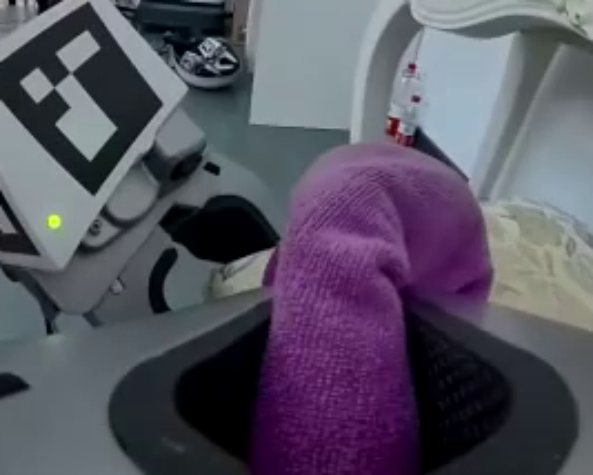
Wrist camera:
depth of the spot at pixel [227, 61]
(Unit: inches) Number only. 53.0
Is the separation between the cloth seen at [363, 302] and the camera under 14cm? Yes
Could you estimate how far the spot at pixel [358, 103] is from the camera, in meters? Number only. 0.529
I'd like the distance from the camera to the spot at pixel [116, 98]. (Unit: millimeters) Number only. 113
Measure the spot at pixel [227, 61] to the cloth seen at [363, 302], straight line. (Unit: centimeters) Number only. 152.0
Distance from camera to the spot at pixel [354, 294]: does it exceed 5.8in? No
